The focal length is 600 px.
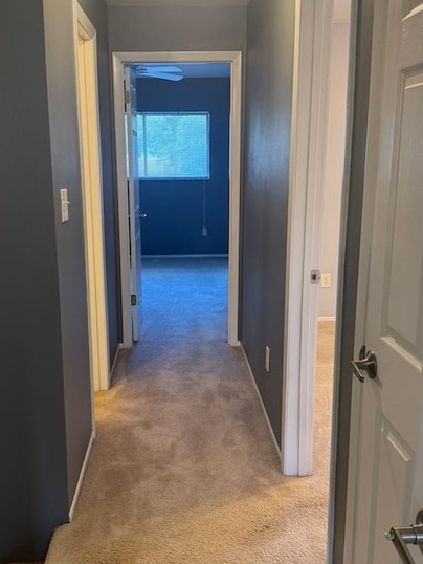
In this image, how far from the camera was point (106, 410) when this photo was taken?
344cm

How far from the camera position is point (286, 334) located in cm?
260

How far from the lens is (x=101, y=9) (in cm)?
373

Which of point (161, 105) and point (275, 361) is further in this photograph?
point (161, 105)

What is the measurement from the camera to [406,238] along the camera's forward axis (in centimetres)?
125

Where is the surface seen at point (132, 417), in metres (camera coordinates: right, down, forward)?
(-0.45, 0.77, 3.35)

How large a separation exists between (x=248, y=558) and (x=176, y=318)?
3.49 metres

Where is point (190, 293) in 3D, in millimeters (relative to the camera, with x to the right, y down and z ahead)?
(-240, 126, 6588)

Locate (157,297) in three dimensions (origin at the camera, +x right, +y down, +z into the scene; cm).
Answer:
(-58, 17, 640)

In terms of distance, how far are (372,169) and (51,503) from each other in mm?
1778

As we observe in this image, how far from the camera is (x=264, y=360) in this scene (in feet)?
11.0

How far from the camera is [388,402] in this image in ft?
4.45

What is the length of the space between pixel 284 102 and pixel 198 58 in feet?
5.54

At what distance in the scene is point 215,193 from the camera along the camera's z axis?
866cm

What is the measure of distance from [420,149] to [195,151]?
754 cm

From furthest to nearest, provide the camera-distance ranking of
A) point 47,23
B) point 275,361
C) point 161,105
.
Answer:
point 161,105
point 275,361
point 47,23

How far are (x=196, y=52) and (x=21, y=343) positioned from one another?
8.90 feet

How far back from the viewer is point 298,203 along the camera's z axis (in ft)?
8.15

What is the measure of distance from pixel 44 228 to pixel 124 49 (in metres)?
2.43

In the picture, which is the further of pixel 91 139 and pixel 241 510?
pixel 91 139

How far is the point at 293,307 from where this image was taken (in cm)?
254

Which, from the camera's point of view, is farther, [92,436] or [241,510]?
[92,436]

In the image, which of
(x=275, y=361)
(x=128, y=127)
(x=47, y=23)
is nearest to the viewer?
(x=47, y=23)
